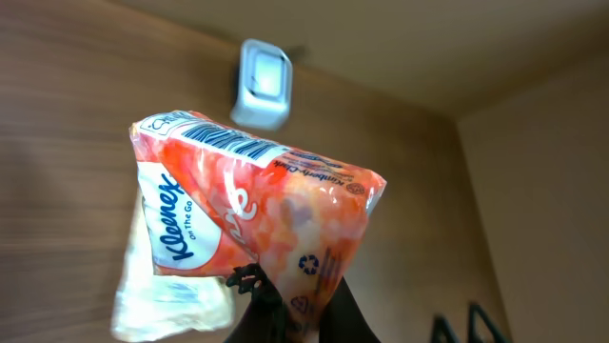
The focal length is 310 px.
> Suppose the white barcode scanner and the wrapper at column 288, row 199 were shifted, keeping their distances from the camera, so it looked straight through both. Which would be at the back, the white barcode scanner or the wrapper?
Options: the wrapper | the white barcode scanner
the white barcode scanner
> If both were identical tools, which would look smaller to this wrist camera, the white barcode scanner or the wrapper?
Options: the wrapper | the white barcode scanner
the white barcode scanner
